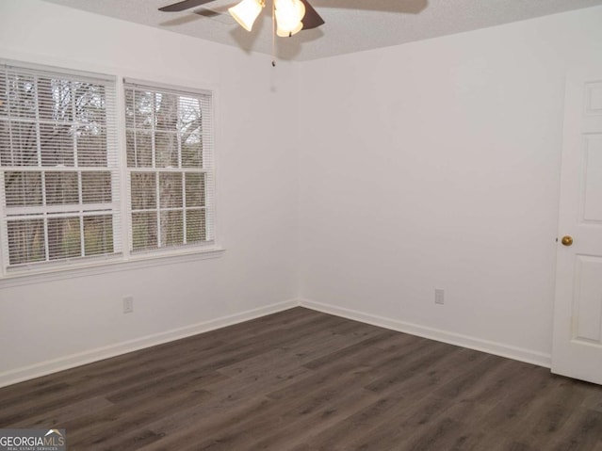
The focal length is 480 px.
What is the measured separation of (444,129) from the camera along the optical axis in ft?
13.3

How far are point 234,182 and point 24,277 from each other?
1921 millimetres

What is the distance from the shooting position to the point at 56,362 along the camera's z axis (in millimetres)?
3487

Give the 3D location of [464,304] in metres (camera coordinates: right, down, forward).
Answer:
(1.37, 0.66, 4.04)

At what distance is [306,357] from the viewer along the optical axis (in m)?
3.80

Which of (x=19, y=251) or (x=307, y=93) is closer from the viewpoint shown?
(x=19, y=251)

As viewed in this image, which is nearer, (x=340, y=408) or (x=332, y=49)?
(x=340, y=408)

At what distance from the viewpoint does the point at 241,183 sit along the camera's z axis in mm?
4613

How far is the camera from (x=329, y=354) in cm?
387

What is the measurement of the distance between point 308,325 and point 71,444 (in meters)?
2.44

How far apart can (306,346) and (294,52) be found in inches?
107

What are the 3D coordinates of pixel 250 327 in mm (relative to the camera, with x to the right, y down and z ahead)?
(-476, 952, 4535)

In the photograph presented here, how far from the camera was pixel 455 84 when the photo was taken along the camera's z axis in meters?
3.95

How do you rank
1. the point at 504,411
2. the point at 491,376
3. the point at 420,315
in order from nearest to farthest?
the point at 504,411 < the point at 491,376 < the point at 420,315

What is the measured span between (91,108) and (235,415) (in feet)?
7.91

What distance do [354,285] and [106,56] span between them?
297 cm

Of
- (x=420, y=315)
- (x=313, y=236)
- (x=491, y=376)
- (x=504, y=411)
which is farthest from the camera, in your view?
(x=313, y=236)

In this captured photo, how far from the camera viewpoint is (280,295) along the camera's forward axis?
5.09 metres

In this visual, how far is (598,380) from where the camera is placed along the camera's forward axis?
327cm

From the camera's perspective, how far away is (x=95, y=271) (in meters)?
3.66

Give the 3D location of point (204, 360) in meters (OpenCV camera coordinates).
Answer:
(-0.74, 1.04, 3.74)

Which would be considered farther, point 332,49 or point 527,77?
point 332,49

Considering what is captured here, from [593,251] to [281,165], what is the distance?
288cm
